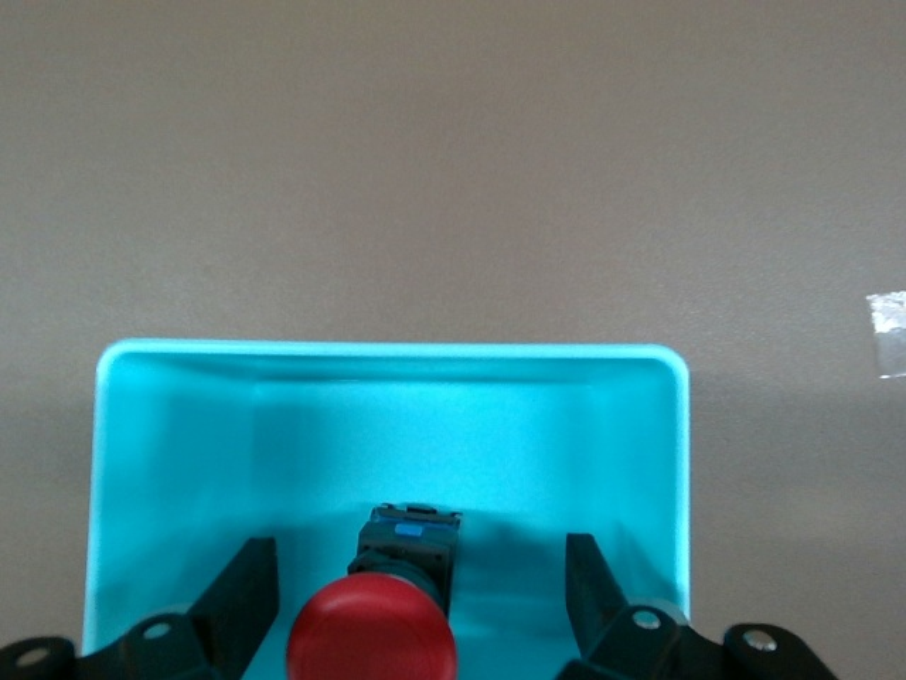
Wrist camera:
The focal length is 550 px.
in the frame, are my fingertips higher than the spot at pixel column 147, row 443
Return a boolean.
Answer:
False
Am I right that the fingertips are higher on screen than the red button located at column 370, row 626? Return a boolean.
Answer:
True
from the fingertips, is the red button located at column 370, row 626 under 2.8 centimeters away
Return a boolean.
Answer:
False
